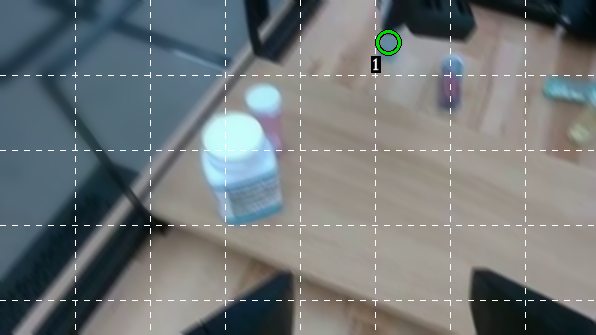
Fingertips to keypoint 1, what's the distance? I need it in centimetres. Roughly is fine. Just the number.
42
